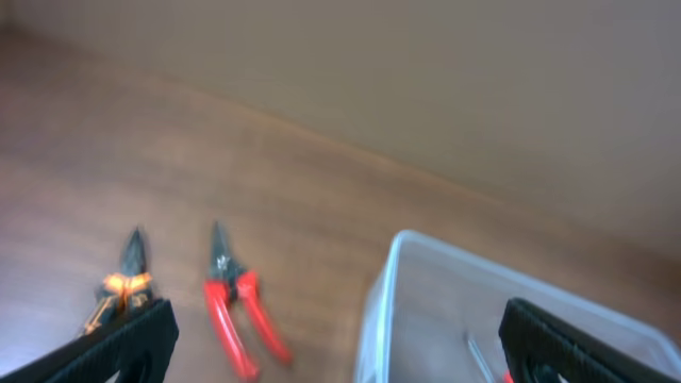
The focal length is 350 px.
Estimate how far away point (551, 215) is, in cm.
68.7
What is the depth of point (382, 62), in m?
0.540
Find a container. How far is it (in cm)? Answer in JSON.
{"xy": [441, 293], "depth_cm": 37.4}
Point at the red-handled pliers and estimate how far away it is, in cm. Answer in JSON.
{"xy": [230, 286], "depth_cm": 33.4}
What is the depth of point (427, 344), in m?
0.373
